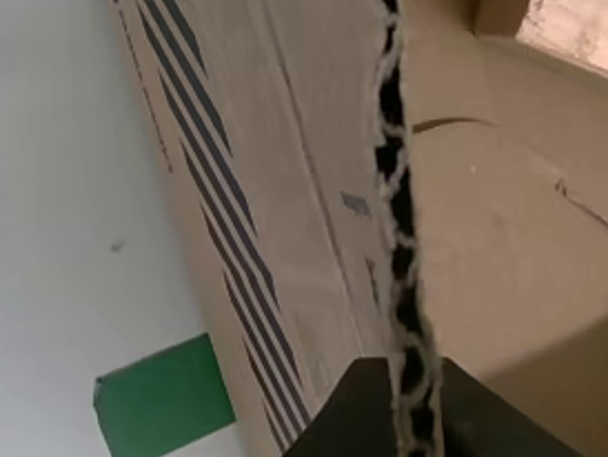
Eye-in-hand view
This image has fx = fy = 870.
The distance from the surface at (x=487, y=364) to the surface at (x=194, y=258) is 0.095 metres.
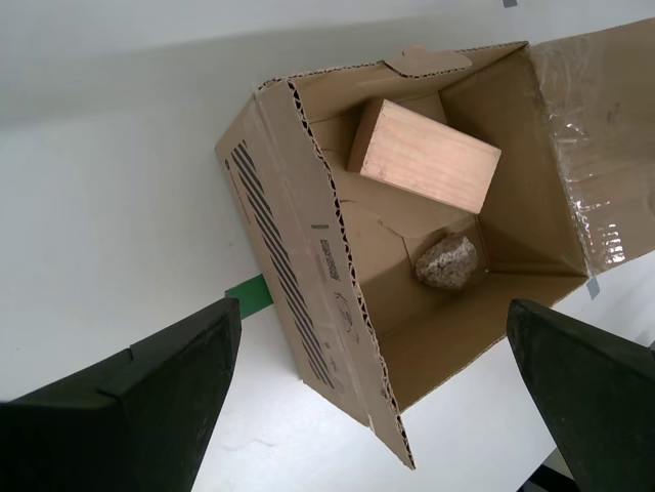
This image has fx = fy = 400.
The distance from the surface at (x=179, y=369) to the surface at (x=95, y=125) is 0.252 metres.
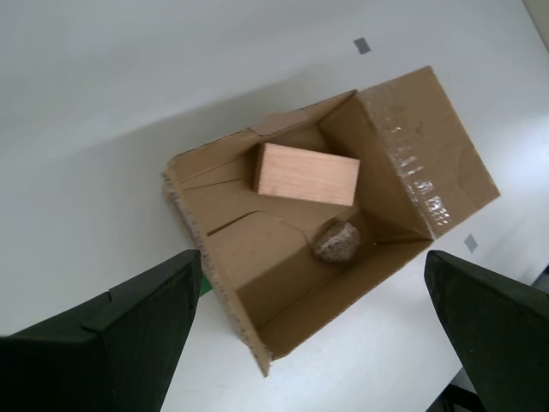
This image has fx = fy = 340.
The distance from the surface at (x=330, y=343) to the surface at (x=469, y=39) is 0.622 metres.
